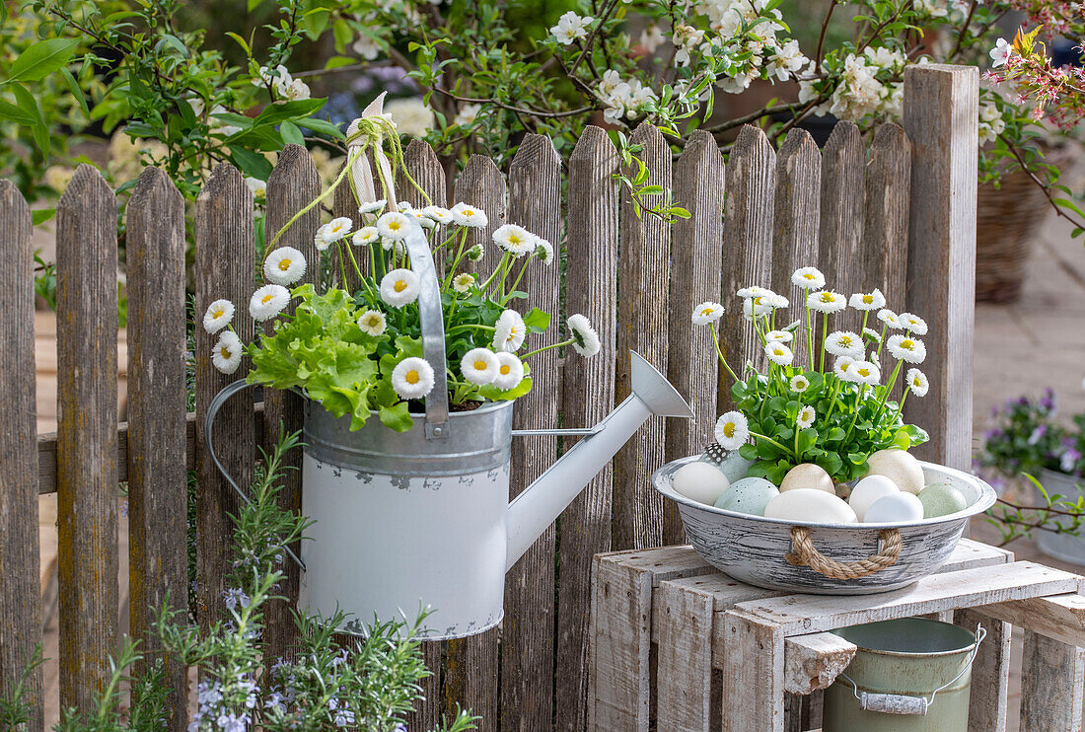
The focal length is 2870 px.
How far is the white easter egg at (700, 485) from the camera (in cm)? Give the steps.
Endpoints: (675, 471), (724, 490)
Real size ≈ 4.9 cm
Size in pixels = √((724 - 675)² + (490 - 471)²) = 53 px
Depth = focal length · real size / size in pixels = 2870 · 4.9 / 53 = 265.3 cm
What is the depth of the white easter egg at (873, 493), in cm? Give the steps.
Endpoints: (853, 511), (891, 479)
Real size ≈ 4.4 cm
Size in pixels = √((891 - 853)² + (511 - 479)²) = 50 px
Depth = focal length · real size / size in pixels = 2870 · 4.4 / 50 = 252.6 cm
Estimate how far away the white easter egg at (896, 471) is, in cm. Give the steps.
Endpoints: (868, 458), (924, 486)
Real size ≈ 5.8 cm
Size in pixels = √((924 - 868)² + (486 - 458)²) = 63 px
Depth = focal length · real size / size in pixels = 2870 · 5.8 / 63 = 264.2 cm
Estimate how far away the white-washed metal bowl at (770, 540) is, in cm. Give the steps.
Endpoints: (653, 486), (995, 493)
Real size ≈ 30.7 cm
Size in pixels = √((995 - 653)² + (493 - 486)²) = 342 px
Depth = focal length · real size / size in pixels = 2870 · 30.7 / 342 = 257.6 cm
